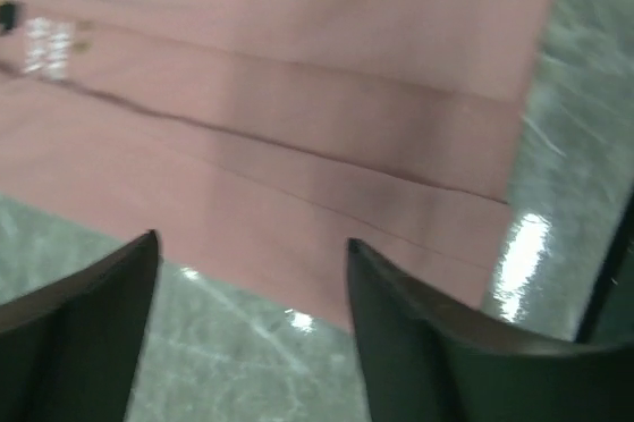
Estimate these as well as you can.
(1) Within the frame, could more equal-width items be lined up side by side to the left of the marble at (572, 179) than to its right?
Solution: yes
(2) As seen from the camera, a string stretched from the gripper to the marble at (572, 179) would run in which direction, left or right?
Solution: right
